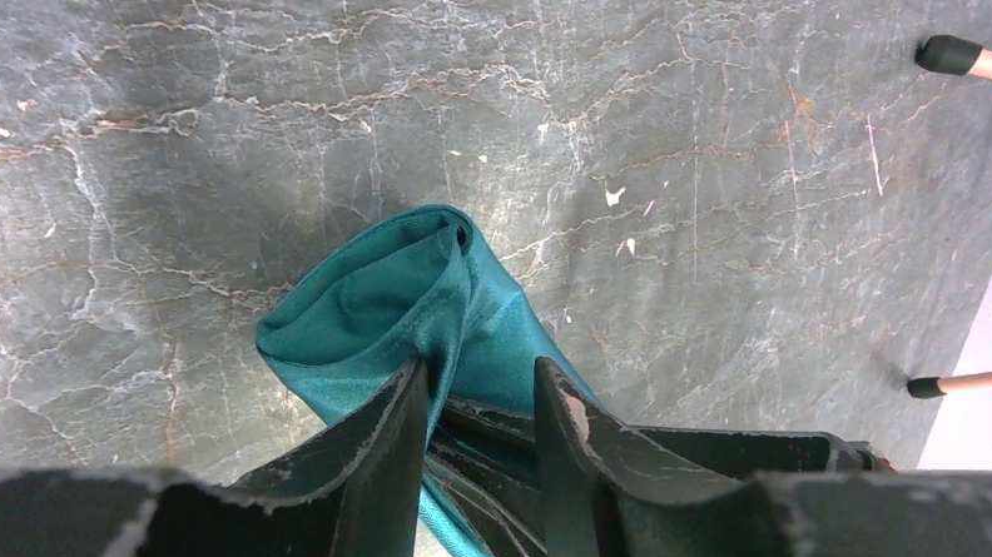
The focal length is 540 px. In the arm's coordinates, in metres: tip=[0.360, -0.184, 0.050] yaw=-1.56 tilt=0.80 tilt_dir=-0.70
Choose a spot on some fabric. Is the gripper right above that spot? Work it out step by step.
Fabric: at (412, 293)
Going straight down, the gripper lands at: (466, 362)
Error right in the picture ≈ -0.013 m
Error up in the picture ≈ 0.021 m
Picture right, in the arm's axes = (cos(yaw), sin(yaw)) = (cos(-1.56), sin(-1.56)) = (0.011, -1.000)
Picture up, in the arm's axes = (-sin(yaw), cos(yaw)) = (1.000, 0.011)
Move = error right × picture right + error up × picture up = -0.013 × (0.011, -1.000) + 0.021 × (1.000, 0.011) = (0.021, 0.013) m
New position = tip + move = (0.360, -0.184) + (0.021, 0.013) = (0.381, -0.171) m
Distance to move = √(0.021² + 0.013²) = 0.025 m
Lined up (within 0.02 m)? 0.025 ≥ 0.02, so no
